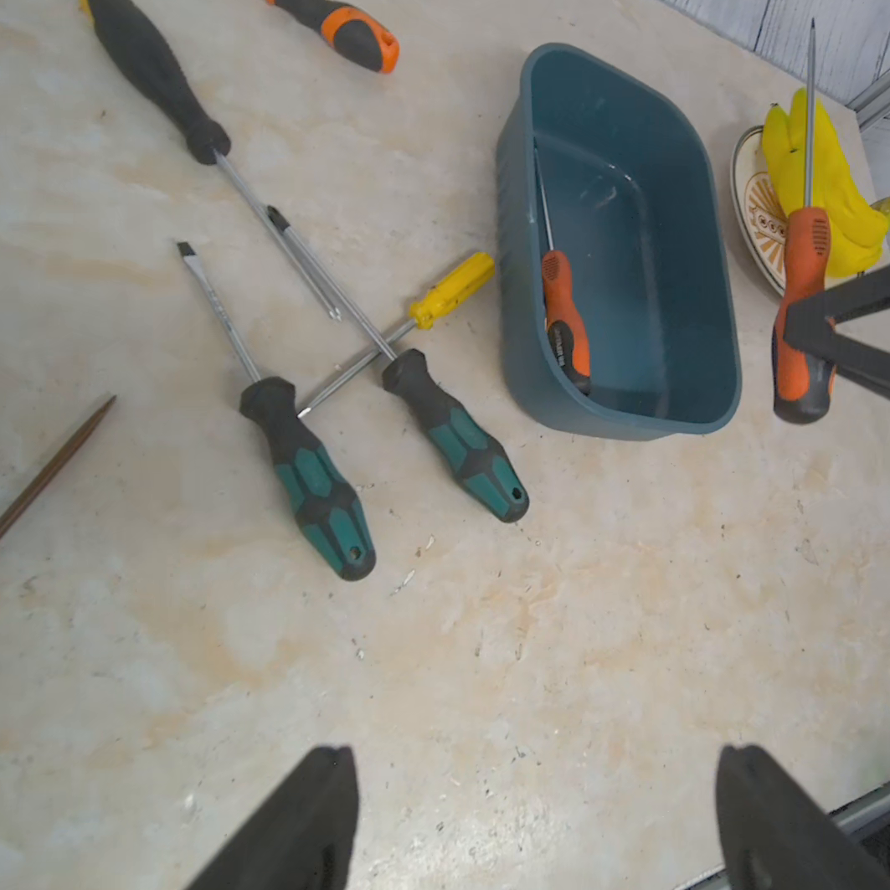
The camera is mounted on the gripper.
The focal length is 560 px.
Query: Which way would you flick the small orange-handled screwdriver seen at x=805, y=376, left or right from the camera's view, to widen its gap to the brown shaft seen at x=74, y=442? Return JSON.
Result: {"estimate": "right"}
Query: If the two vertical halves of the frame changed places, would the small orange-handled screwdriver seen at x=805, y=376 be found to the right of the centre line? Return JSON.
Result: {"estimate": "no"}
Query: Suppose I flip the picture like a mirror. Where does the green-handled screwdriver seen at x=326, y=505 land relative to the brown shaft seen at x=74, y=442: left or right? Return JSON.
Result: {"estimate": "left"}
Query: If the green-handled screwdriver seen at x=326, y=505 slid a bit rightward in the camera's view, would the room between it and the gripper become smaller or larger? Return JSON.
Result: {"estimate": "smaller"}
